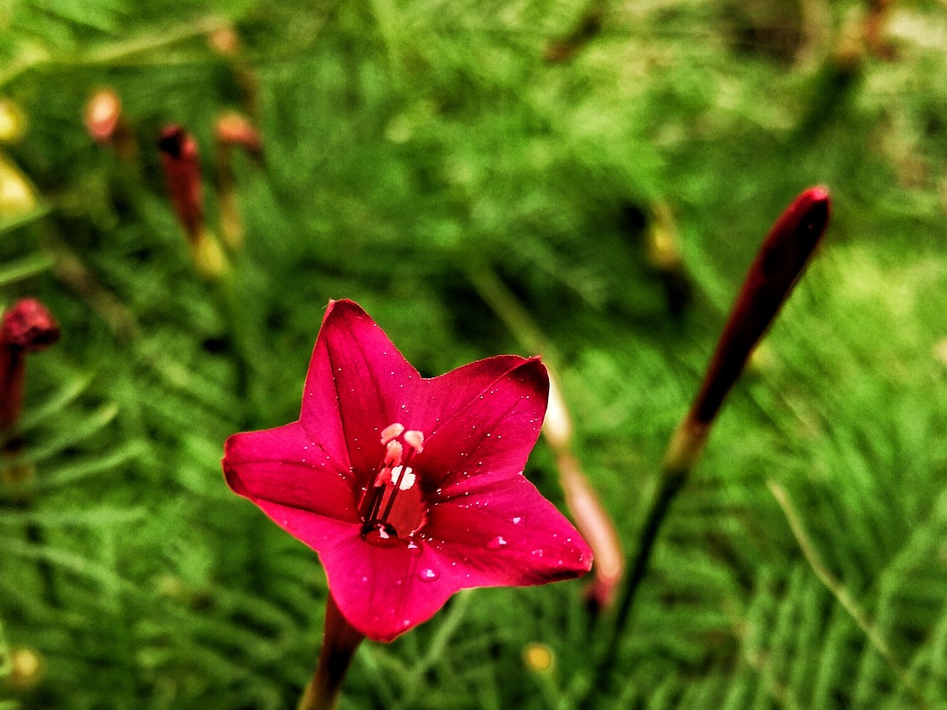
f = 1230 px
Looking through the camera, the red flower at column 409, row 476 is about 7cm away.
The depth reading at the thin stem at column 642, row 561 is 8cm.
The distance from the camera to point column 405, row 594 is 6cm.
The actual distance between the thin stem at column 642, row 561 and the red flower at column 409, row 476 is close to 2cm.
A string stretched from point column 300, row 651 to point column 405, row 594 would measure 4cm.
